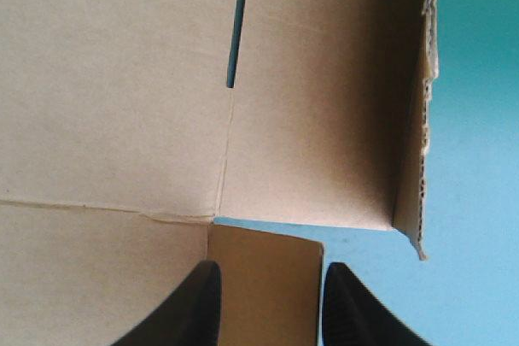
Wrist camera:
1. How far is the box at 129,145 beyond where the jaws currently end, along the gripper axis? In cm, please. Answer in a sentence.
Moving straight along its axis, the tool tip reaches the level of the box at 129,145 after 6.9 cm.
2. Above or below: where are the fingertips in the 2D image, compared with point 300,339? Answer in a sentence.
The fingertips appear above point 300,339 in the 2D image.
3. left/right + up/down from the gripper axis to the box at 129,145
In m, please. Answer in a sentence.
Aligning the claw with the box at 129,145 in the gripper's own frame takes 0.060 m to the left and 0.024 m up.
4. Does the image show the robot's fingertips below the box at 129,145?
Yes.
